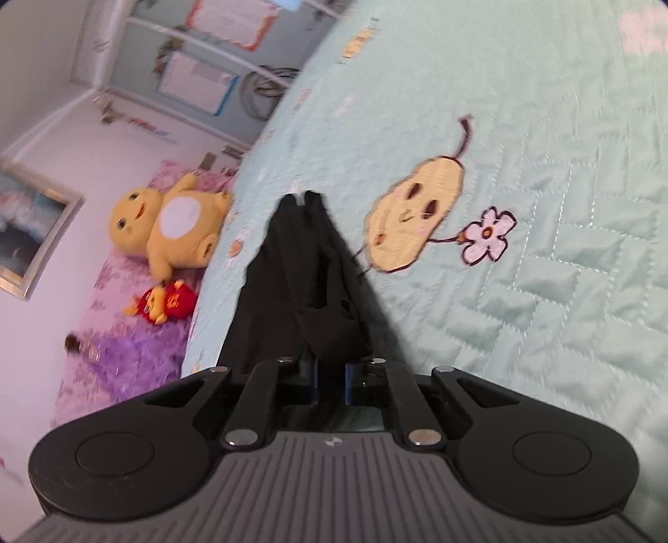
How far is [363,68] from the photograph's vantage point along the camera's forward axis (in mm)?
443

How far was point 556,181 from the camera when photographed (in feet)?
0.37

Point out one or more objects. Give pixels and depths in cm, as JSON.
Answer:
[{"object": "yellow plush toy", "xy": [167, 226], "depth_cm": 126.4}, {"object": "small red plush", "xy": [167, 301], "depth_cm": 115.9}, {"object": "flower", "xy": [488, 234], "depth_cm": 14.0}, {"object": "bedspread", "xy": [564, 251], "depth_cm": 10.2}]

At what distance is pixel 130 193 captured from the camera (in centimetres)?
127.2

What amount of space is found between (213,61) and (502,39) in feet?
8.22

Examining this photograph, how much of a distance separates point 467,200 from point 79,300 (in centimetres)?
172.0

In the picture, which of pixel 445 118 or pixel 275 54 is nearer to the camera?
pixel 445 118

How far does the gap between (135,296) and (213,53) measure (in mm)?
1897

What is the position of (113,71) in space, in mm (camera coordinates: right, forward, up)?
(-1920, 1740, 1747)

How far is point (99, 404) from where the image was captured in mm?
899

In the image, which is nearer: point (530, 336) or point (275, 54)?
point (530, 336)

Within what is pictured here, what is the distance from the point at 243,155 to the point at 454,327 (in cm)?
239.4

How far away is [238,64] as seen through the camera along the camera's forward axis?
193.8 cm

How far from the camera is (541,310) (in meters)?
0.10

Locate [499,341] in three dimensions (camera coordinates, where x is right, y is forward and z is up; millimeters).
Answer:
(68, 116, -28)

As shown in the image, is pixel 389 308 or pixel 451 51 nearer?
pixel 389 308

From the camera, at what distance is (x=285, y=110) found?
1.07 m

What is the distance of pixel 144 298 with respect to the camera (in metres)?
1.19
